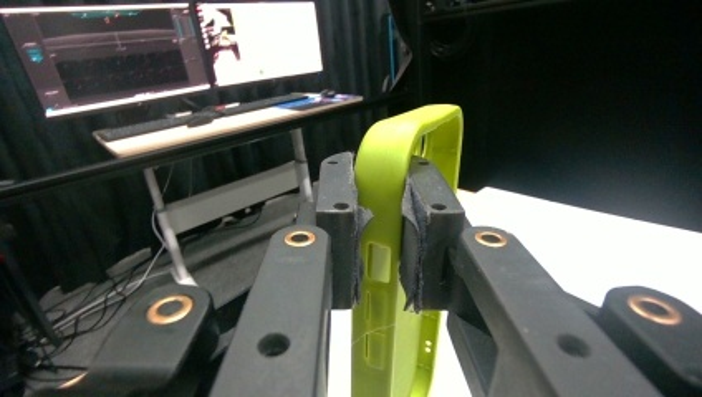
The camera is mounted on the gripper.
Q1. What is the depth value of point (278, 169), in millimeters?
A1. 1973 mm

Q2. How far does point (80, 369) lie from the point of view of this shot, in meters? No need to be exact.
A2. 1.31 m

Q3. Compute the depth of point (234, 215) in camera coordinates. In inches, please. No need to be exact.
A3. 90 in

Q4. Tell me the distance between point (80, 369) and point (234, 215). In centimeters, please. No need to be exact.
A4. 113 cm

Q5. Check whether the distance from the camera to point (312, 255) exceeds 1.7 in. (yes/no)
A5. yes

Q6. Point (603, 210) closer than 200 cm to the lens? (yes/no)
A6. yes

